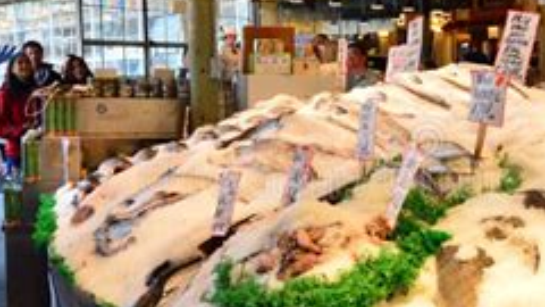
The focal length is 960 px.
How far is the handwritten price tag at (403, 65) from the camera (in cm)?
497.3
